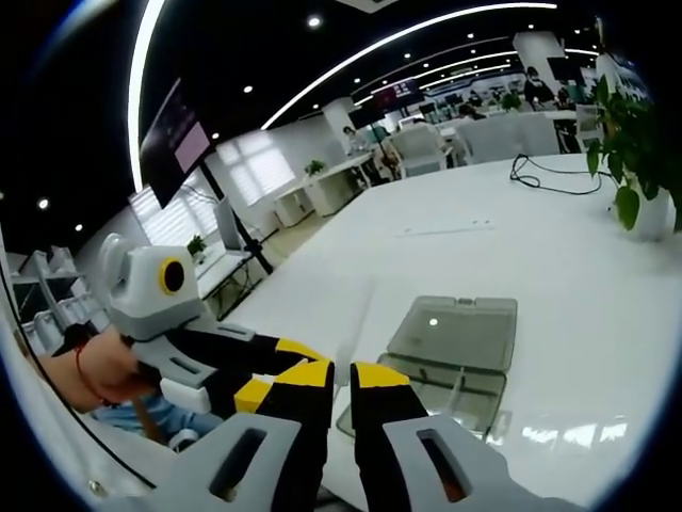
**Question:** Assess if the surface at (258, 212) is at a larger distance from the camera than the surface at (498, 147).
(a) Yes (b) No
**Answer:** (a)

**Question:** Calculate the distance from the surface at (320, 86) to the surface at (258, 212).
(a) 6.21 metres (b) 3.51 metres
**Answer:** (b)

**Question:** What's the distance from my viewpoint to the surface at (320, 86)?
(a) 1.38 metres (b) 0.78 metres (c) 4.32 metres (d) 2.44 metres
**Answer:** (c)

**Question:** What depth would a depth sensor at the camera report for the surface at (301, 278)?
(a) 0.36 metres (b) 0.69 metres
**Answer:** (b)

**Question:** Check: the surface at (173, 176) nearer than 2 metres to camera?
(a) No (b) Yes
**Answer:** (b)

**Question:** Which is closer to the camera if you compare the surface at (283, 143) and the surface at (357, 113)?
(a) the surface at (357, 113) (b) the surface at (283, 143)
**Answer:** (a)

